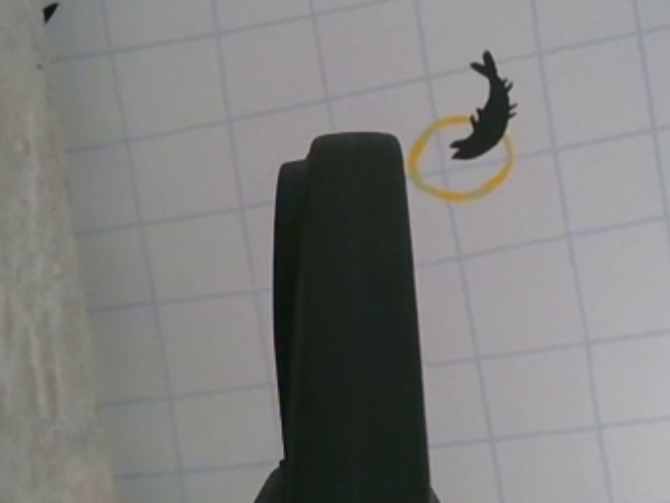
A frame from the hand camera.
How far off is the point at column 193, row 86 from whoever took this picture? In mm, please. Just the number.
625
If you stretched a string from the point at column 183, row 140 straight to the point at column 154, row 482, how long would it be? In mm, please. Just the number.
288
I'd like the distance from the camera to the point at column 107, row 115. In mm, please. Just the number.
637
